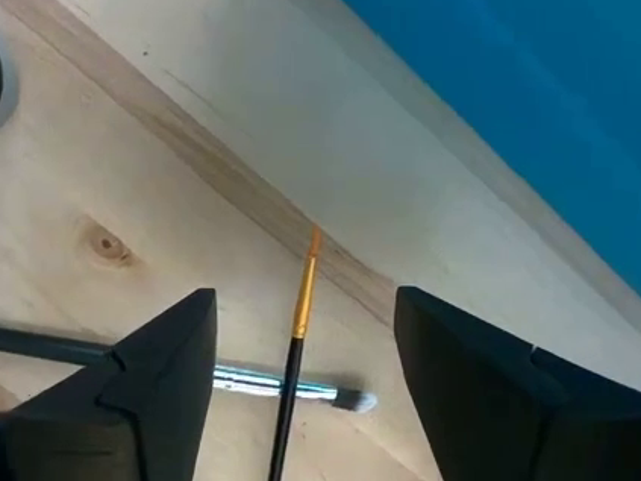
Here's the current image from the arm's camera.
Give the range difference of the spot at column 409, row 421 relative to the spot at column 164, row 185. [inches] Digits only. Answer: 1.1
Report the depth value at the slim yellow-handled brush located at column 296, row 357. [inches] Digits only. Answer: 6.4
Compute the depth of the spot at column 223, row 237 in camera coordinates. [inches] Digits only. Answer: 6.0
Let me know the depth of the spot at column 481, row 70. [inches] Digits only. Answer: 6.0
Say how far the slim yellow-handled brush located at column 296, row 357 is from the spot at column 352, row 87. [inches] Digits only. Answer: 3.4
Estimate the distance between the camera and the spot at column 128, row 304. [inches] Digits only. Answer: 6.1
